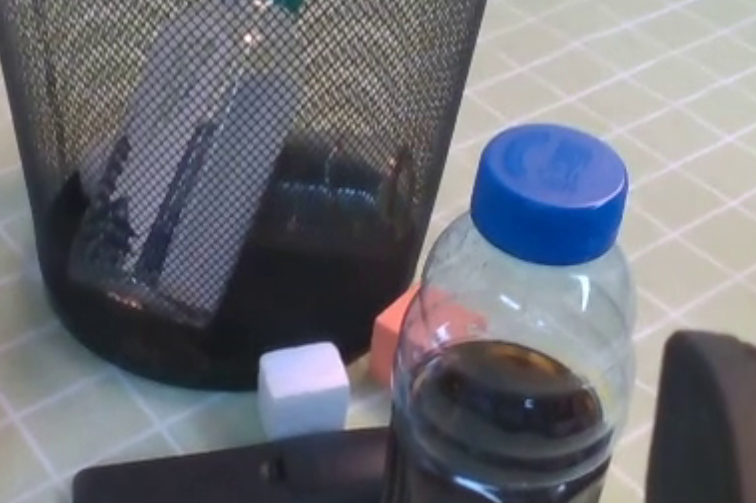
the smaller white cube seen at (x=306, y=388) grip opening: 3.7 cm
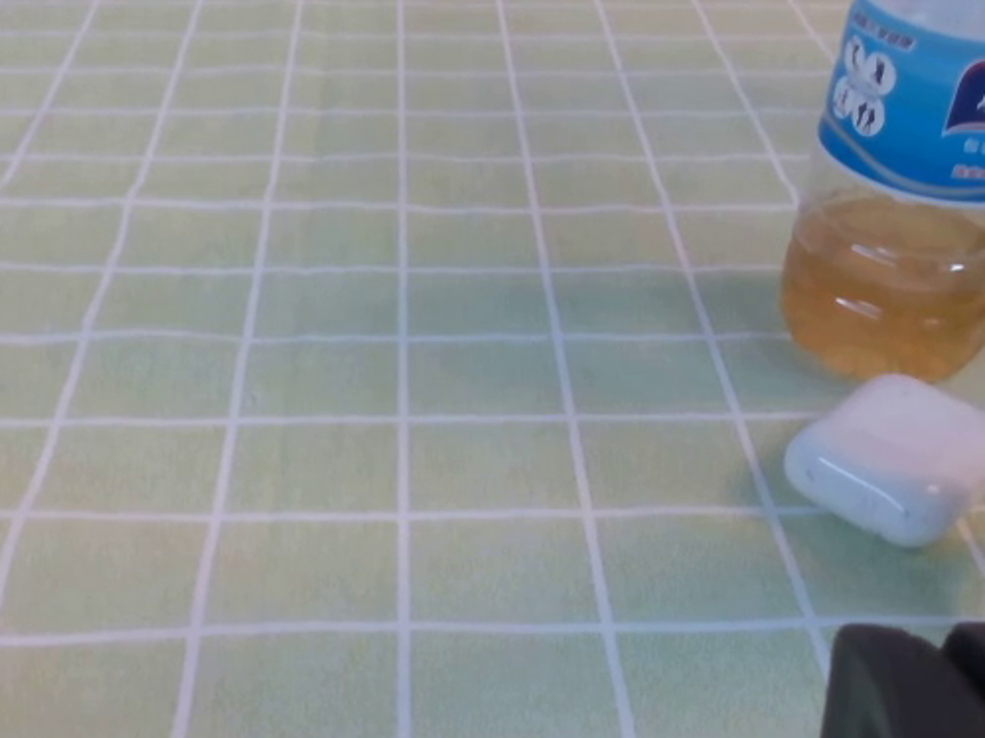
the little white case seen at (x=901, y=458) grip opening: 4.1 cm
